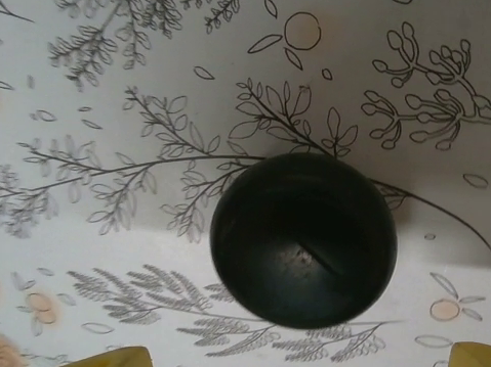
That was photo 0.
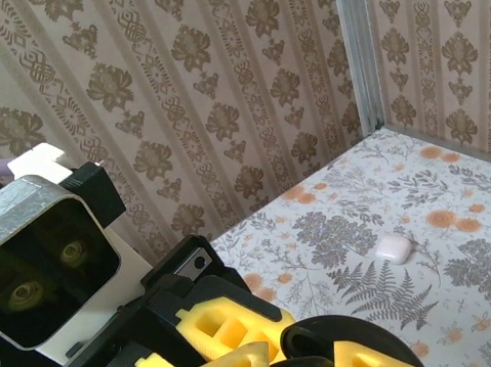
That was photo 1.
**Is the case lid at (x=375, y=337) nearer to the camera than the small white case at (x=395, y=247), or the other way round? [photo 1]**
The case lid is in front.

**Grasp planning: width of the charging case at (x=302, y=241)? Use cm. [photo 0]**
About 4.7 cm across.

